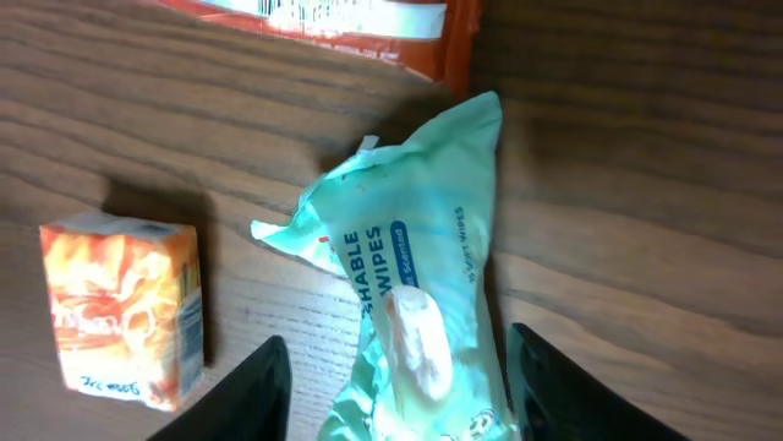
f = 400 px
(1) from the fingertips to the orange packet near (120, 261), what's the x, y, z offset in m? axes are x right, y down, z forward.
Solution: (-0.094, -0.020, 0.044)
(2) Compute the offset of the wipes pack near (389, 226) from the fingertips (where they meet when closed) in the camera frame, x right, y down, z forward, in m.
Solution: (0.001, -0.033, 0.009)
